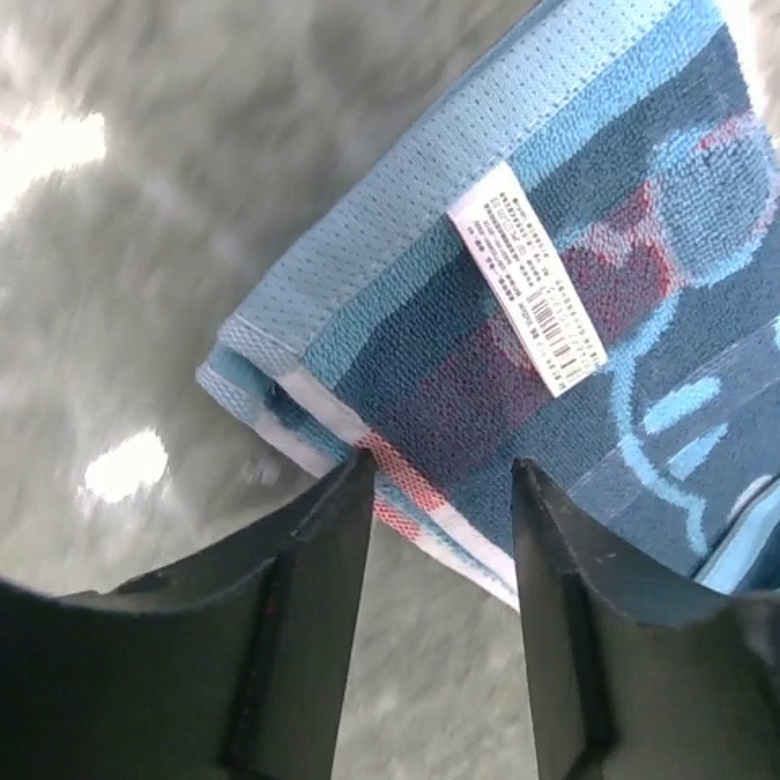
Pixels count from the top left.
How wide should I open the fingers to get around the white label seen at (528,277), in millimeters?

around 17 mm

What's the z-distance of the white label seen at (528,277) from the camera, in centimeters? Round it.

around 13 cm

